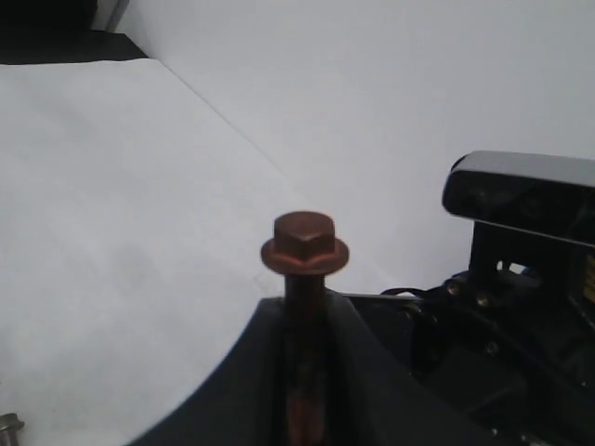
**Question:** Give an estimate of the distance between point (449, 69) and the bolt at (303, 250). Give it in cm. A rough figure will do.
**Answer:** About 50 cm, straight-line.

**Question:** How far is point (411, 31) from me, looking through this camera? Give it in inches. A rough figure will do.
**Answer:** That's 21 in.

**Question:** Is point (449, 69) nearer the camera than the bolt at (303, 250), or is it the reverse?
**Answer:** The bolt at (303, 250) is closer to the camera.

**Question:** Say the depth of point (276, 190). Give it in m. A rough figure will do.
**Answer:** It's about 0.66 m away.

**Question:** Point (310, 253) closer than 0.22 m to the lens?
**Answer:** Yes

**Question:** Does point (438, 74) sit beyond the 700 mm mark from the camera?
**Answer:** No

